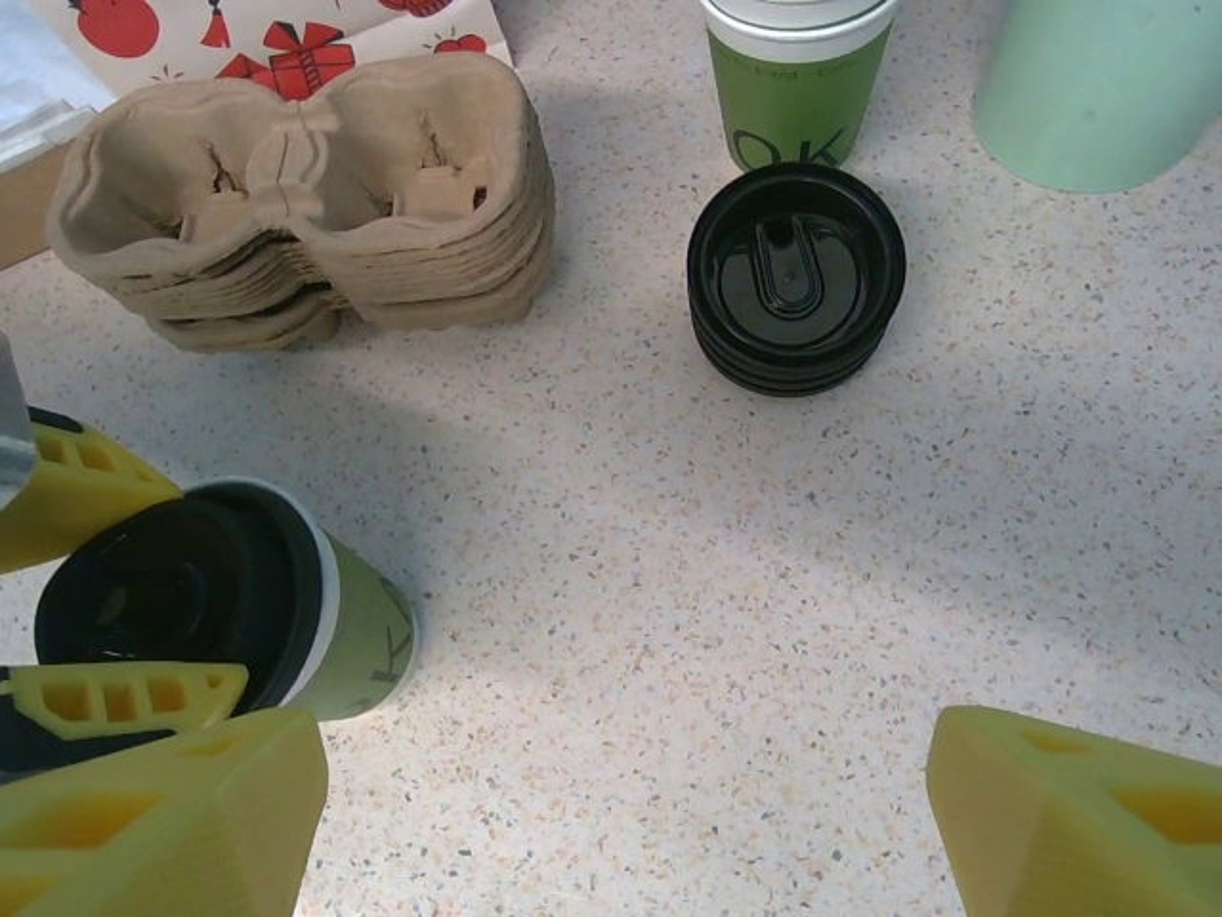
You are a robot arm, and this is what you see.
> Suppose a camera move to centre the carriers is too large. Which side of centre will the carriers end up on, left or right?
Right.
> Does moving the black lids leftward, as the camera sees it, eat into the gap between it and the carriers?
Yes.
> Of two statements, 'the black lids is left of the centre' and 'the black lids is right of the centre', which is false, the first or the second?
The first.
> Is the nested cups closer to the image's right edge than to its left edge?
Yes.
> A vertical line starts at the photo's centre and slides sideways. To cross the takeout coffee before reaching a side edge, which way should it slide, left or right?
Left.
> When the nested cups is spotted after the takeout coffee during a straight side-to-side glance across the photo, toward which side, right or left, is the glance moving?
Right.
